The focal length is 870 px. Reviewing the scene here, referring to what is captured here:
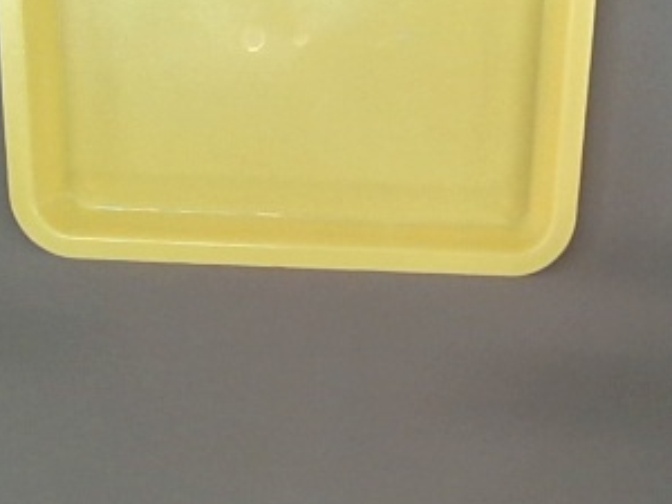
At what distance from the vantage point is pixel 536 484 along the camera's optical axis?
57.1 centimetres

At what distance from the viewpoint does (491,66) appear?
20.04 inches

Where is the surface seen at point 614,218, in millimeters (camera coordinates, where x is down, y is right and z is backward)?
(-21, 173, -523)

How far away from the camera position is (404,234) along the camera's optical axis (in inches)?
20.98

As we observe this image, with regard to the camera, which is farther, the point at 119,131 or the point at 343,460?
the point at 343,460

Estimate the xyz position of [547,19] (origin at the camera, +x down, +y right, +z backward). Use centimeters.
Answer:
(-13.6, 12.4, -49.4)

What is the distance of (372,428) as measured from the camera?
1.875 feet

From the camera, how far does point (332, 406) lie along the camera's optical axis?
0.570 meters

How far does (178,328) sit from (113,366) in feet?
0.168

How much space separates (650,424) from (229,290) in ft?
0.942

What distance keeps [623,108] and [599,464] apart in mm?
235

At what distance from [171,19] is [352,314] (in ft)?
0.688

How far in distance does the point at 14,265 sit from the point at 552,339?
1.127 feet

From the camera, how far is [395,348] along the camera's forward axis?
556mm

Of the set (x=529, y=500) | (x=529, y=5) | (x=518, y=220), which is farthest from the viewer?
(x=529, y=500)

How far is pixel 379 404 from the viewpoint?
0.567 metres

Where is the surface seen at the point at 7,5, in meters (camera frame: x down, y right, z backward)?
(-0.137, -0.181, -0.497)

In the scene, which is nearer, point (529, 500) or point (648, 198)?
point (648, 198)

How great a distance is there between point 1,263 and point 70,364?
0.253ft

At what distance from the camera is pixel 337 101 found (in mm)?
522

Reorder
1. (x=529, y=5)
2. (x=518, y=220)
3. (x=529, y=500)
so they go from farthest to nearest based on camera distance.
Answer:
1. (x=529, y=500)
2. (x=518, y=220)
3. (x=529, y=5)

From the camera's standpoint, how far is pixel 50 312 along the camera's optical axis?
1.876 ft

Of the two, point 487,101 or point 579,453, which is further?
point 579,453
